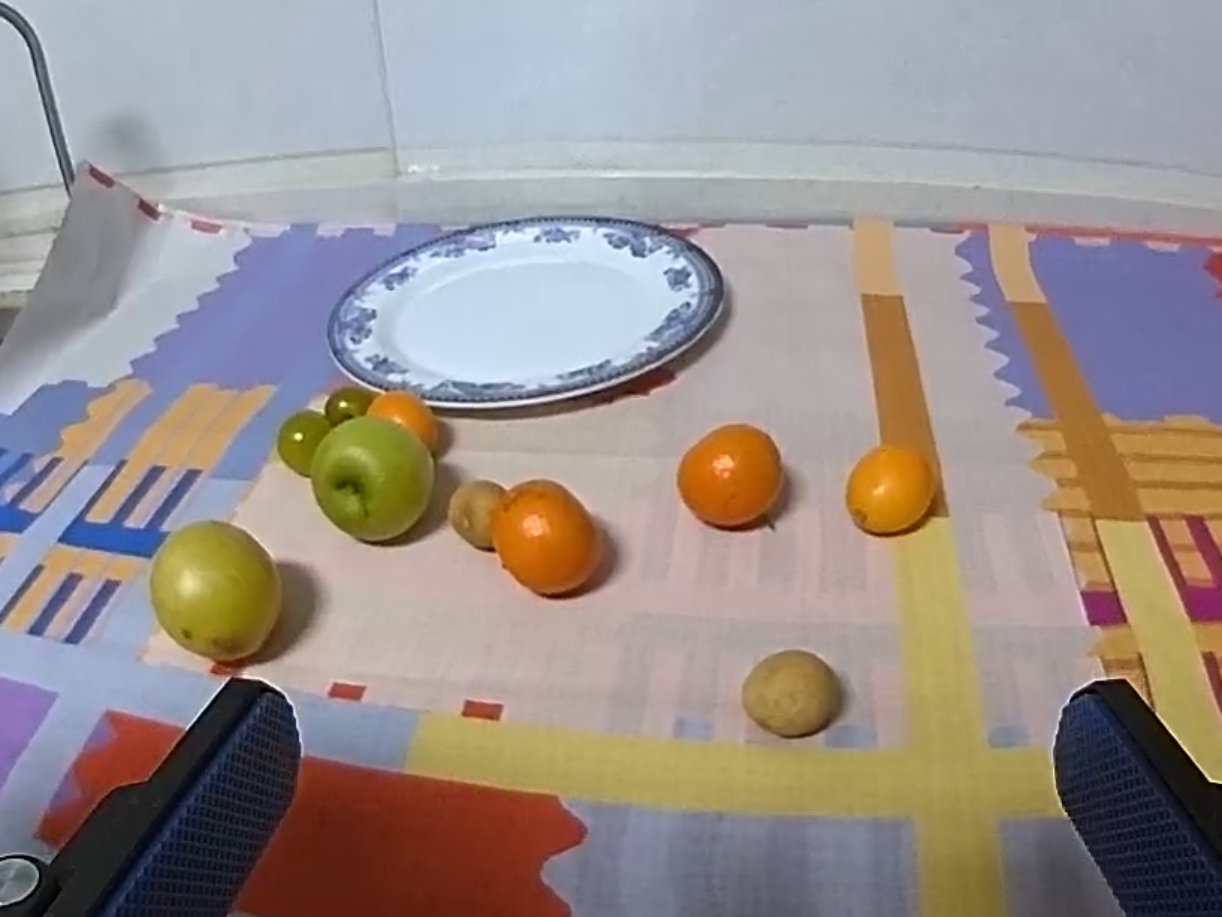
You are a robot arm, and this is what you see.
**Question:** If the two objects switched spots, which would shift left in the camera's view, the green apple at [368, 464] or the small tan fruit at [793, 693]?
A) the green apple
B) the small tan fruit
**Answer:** B

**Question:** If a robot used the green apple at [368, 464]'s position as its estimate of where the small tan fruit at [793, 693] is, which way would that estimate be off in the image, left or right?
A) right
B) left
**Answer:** B

